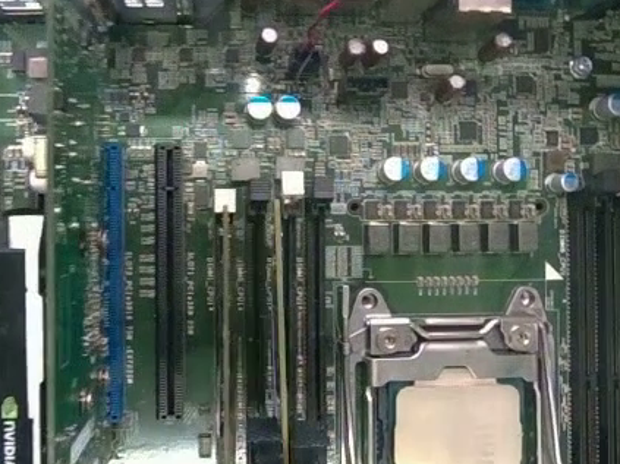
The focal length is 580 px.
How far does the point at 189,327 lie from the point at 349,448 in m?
0.068

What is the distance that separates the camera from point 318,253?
200 mm

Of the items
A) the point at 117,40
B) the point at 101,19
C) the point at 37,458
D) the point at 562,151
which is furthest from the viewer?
the point at 562,151

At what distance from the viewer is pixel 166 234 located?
0.624 ft

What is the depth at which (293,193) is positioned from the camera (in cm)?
18.2

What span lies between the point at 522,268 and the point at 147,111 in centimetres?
14.1

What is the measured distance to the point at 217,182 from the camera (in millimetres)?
196

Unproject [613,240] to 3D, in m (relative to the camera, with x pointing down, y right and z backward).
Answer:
(0.003, 0.106, -0.215)

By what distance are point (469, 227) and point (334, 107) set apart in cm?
6.1

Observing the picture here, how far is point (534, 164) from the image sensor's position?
214 mm

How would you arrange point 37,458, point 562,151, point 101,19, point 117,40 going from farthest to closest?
1. point 562,151
2. point 117,40
3. point 101,19
4. point 37,458

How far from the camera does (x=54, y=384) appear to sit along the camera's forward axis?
0.121 meters

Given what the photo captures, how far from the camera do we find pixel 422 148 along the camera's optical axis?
207 mm

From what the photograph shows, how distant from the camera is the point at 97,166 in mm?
161

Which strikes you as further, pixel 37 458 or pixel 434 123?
pixel 434 123

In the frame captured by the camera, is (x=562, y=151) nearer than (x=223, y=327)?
No

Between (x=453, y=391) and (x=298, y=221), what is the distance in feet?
0.254

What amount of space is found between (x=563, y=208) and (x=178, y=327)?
14.1 cm

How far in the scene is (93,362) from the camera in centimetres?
15.5

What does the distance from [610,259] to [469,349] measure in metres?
0.060

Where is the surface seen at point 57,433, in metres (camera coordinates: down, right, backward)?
(0.045, -0.055, -0.123)

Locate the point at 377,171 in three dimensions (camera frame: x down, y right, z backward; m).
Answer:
(-0.021, 0.023, -0.204)
